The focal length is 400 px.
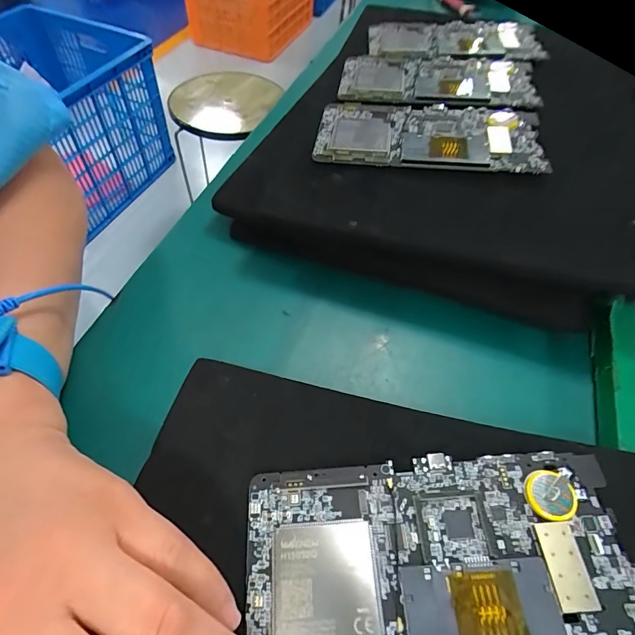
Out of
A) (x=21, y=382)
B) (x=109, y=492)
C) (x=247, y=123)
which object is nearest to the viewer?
(x=109, y=492)

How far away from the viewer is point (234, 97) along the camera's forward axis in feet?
3.308

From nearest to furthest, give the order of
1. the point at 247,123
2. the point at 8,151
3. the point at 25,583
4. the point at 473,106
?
1. the point at 25,583
2. the point at 8,151
3. the point at 473,106
4. the point at 247,123

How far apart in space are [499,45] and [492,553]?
1.272 feet

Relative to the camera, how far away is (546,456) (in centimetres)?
18.2

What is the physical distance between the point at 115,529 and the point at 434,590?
0.396 feet

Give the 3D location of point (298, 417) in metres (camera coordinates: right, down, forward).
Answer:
(-0.010, 0.052, 0.208)

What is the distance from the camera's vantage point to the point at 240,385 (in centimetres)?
21.5

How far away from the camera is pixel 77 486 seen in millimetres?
142

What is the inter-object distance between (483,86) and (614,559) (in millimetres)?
314

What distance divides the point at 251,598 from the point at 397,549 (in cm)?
6.2

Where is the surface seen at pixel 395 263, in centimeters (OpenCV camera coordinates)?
(4.9, -3.4, 25.0)

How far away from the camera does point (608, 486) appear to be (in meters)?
0.175

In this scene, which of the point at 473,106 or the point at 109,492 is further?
the point at 473,106

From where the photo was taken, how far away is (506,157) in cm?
26.0

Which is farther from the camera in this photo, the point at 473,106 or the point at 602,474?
the point at 473,106

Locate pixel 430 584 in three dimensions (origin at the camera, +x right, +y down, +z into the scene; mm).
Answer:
(44, 104, 155)

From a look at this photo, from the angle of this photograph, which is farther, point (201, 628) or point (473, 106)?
point (473, 106)

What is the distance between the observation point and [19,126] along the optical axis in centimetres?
21.4

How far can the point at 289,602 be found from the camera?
0.156m

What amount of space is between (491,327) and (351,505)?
14.9cm

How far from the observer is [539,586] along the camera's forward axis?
0.502 ft
